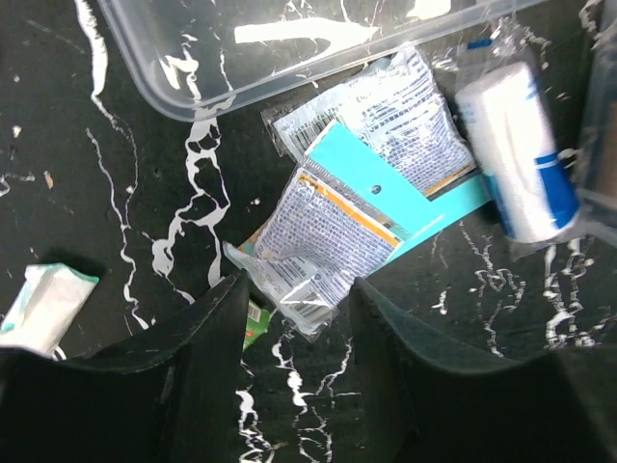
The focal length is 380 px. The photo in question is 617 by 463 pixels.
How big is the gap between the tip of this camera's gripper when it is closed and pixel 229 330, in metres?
0.041

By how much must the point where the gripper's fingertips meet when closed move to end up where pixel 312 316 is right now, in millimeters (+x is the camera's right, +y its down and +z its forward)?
(8, 25, 50)

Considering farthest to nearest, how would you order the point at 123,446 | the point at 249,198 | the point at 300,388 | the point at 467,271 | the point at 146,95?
the point at 300,388
the point at 467,271
the point at 249,198
the point at 146,95
the point at 123,446

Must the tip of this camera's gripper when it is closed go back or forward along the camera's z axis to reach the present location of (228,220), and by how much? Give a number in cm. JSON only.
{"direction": "forward", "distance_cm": 4.2}

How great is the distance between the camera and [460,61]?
0.171m

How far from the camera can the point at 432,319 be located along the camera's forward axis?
227mm

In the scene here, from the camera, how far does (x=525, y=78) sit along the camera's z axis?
153mm

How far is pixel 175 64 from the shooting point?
0.535 ft

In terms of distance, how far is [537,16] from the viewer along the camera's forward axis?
6.69 inches

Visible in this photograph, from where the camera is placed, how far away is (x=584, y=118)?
7.40 inches

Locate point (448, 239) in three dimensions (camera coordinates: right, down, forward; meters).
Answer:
(0.081, 0.003, 0.207)

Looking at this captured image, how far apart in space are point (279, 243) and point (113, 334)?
113 mm

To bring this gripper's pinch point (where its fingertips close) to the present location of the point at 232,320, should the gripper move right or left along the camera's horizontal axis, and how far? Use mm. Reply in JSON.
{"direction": "left", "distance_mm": 20}

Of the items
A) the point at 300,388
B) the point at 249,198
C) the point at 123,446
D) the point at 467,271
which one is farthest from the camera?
the point at 300,388

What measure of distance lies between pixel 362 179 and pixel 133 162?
10.7 cm

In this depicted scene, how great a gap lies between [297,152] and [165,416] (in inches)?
5.23

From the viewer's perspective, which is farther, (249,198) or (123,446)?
(249,198)

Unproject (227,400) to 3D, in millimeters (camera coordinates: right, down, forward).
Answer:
(-22, 50, 112)

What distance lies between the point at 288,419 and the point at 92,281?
14.8 centimetres

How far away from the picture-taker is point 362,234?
0.184 metres

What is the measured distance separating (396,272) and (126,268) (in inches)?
5.72

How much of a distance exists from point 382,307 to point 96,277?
15.6cm

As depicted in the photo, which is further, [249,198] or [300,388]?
[300,388]

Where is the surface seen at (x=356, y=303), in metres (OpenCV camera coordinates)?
(0.019, 0.024, 0.130)

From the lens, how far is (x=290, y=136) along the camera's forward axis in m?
0.172

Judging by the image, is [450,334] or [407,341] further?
[450,334]

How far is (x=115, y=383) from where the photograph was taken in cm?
4.6
